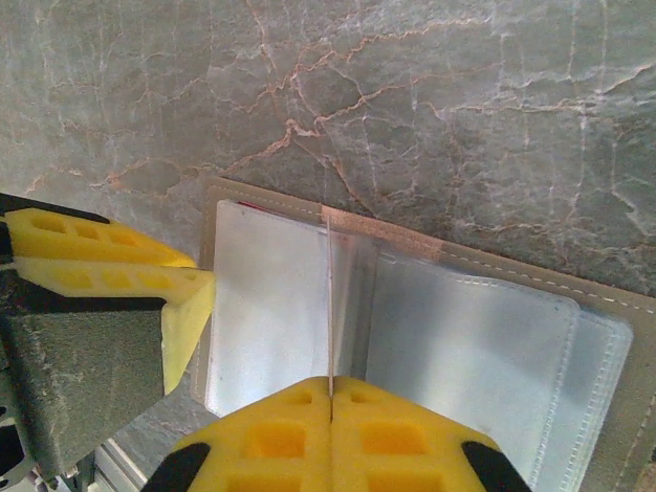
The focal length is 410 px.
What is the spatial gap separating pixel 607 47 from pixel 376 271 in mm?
81

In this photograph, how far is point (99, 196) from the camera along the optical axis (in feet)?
0.75

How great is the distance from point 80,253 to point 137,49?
0.343 ft

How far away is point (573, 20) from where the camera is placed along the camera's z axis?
89mm

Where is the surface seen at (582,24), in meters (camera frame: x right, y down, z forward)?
(0.056, -0.049, 0.089)

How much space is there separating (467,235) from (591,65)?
0.05m

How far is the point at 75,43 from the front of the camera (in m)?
0.21

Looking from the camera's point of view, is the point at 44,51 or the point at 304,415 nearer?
the point at 304,415

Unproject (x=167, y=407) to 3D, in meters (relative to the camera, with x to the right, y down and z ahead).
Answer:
(-0.090, 0.091, 0.230)

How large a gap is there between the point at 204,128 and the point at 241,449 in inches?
5.29

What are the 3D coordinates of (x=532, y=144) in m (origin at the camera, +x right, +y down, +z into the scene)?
(0.050, -0.025, 0.099)

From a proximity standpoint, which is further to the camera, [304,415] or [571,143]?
[571,143]

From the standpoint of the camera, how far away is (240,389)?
17.1 centimetres

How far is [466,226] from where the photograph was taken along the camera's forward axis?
0.11 m

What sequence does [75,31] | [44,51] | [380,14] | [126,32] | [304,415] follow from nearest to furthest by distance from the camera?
[304,415] → [380,14] → [126,32] → [75,31] → [44,51]

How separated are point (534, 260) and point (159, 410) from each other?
0.22 metres

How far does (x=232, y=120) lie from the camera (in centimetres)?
15.7

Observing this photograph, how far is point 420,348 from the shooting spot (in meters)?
0.12

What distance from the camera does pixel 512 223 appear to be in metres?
0.10

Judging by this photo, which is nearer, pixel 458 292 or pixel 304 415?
pixel 304 415

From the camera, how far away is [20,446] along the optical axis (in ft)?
0.38

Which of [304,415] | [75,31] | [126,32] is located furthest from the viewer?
[75,31]
